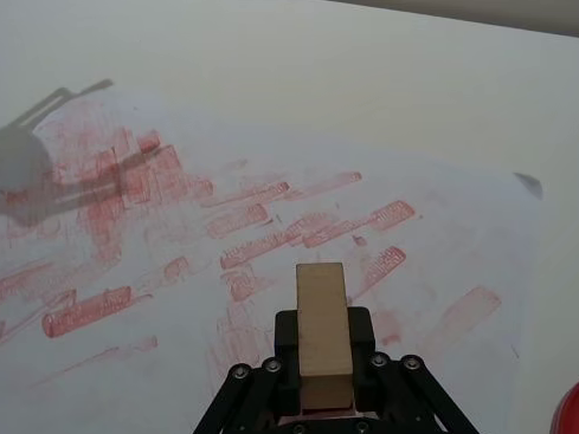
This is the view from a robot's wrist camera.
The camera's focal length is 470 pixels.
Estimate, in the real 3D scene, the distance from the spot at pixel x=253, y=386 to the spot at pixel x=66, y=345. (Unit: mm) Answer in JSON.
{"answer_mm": 109}

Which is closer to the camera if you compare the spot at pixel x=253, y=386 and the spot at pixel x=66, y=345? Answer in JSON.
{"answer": "spot at pixel x=253, y=386"}

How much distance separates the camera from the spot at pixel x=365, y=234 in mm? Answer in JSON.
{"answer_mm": 223}

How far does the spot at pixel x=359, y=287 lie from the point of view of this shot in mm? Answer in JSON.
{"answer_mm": 207}

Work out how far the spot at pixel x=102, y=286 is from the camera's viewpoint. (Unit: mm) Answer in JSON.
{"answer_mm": 224}

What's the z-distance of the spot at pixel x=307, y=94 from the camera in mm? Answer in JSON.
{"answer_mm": 288}

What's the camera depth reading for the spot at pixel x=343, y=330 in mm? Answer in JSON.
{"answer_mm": 155}

